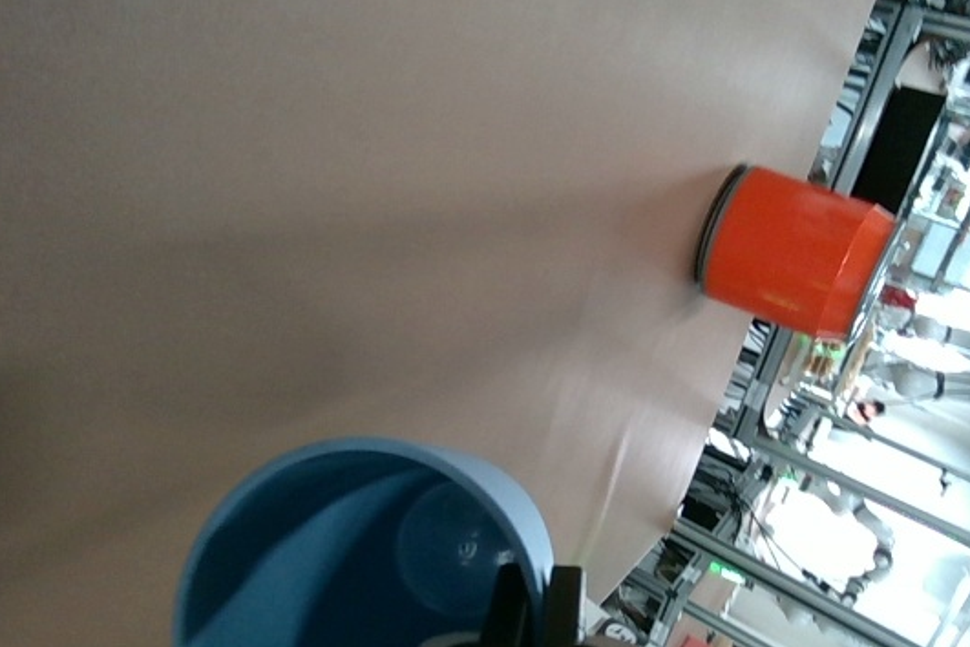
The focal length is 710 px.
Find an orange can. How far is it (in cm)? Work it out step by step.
Location: (791, 249)
Edge pixels: (705, 224), (870, 279)
Size in the image = sqrt((870 - 705)**2 + (279 - 224)**2) = 174 px
Real size ~ 20.1 cm
Distance = focal length * real size / size in the image = 710 * 20.1 / 174 = 82.0 cm
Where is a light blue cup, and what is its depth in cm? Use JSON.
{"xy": [362, 549], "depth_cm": 20.1}
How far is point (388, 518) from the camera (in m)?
0.210
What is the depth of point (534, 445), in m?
0.682
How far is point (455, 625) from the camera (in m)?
0.223
